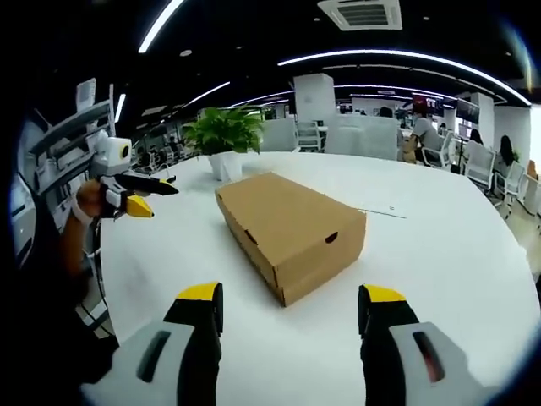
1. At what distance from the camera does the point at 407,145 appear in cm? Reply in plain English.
The camera is 229.1 cm from the point at 407,145.
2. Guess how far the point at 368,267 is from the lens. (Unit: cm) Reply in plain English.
I'd say 25.9 cm.
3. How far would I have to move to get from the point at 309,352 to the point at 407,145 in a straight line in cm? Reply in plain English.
About 316.3 cm.
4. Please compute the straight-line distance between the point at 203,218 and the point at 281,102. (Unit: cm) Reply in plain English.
It comes to 555.6 cm.
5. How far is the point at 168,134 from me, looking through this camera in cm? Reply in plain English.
Approximately 479.5 cm.
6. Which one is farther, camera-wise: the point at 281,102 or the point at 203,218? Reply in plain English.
It would be the point at 281,102.
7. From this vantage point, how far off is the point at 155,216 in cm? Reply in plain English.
Maybe 51.7 cm.
